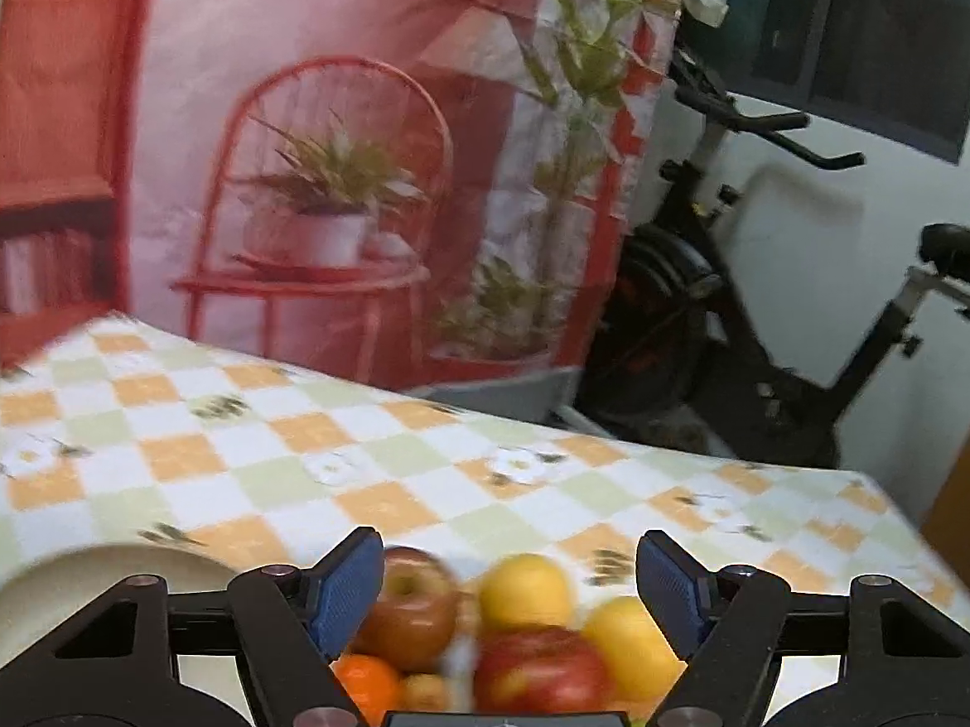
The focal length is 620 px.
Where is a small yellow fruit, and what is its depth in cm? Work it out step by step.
Position in the image: (526, 588)
Endpoints: (478, 593), (572, 588)
Size in the image = √((572 - 478)² + (593 - 588)²) = 94 px
Physical size ≈ 5.1 cm
Distance from the camera = focal length × physical size / size in the image = 620 × 5.1 / 94 = 33.6 cm
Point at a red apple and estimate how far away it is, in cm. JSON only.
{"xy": [530, 670], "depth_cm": 25.1}
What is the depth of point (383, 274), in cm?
103.4
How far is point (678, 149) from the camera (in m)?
1.377
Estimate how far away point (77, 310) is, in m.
0.697
